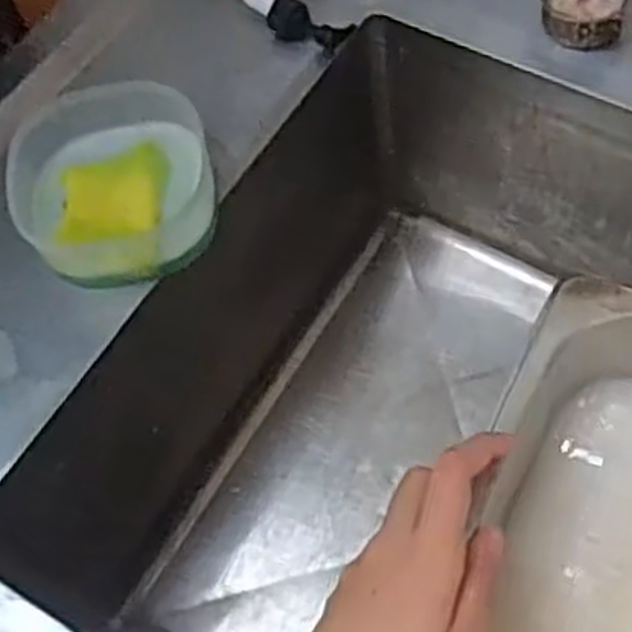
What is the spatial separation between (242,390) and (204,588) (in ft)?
0.57

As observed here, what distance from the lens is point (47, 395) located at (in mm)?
636

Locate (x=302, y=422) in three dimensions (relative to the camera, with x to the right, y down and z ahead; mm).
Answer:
(-12, 101, 929)

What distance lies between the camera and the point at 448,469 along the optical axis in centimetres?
41.0

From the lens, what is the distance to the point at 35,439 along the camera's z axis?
627 mm

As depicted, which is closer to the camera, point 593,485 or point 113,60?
point 593,485

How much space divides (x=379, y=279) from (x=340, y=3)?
302mm

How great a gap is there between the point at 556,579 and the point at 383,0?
1.573ft

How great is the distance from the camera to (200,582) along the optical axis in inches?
34.36

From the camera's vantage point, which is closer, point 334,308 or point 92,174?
point 92,174

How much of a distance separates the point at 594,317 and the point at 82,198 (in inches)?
14.68

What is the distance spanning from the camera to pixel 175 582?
0.86 metres

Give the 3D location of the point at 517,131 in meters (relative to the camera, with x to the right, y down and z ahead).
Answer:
(0.174, -0.160, 0.801)

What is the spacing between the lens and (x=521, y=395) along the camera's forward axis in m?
0.45

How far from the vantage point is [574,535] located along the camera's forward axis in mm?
483

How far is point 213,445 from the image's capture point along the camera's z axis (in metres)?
0.89

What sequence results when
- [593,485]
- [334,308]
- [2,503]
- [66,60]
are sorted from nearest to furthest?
[593,485] → [2,503] → [66,60] → [334,308]

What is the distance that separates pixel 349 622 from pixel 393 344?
1.880 feet

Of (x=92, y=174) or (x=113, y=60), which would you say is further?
(x=113, y=60)

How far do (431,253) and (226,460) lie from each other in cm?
28.7

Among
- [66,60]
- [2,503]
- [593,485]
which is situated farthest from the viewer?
[66,60]

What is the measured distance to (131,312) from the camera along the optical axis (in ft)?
2.16

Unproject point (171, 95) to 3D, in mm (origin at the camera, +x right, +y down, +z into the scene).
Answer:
(-103, -159, 677)
